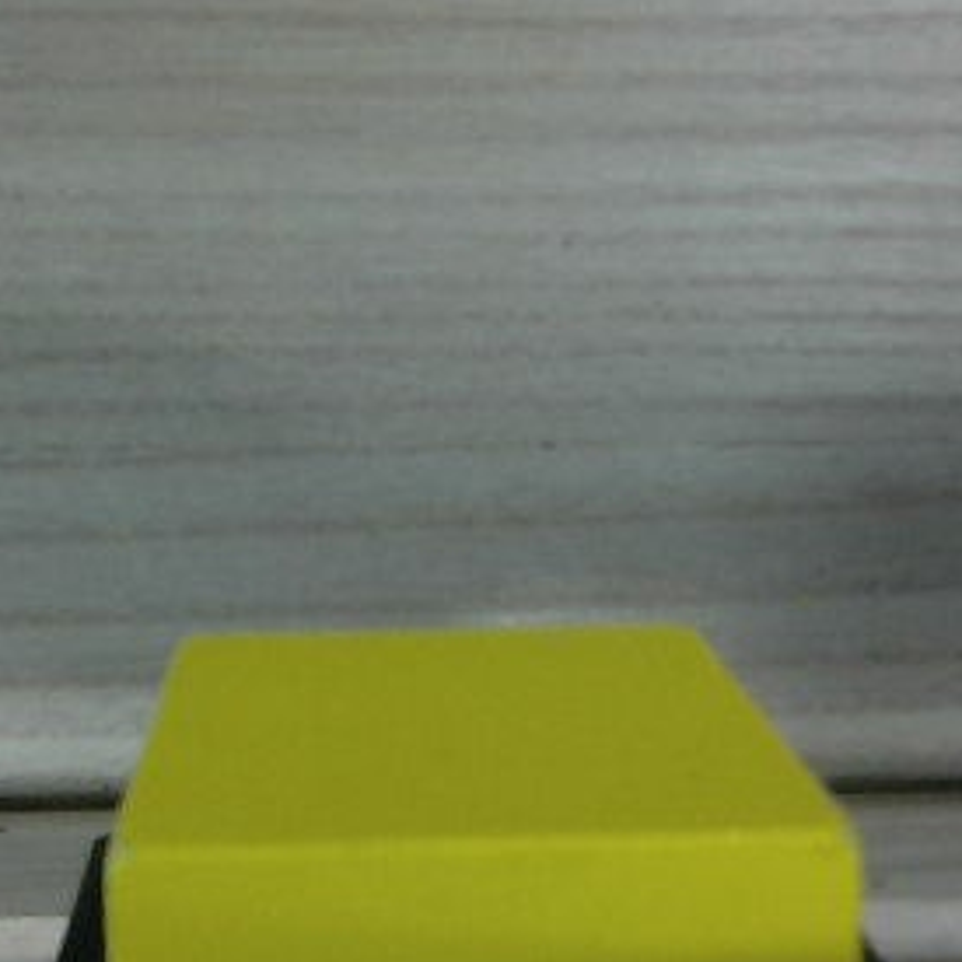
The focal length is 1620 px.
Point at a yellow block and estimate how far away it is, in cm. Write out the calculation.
Location: (463, 897)
Edges: (106, 897), (858, 897)
Span in the image = 858 - 106 = 752 px
Physical span ≈ 4.9 cm
Distance from the camera = focal length × physical span / span in the image = 1620 × 4.9 / 752 = 10.6 cm
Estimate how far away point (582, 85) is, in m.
0.250
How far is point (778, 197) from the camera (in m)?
0.251
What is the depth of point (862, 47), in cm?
24.9
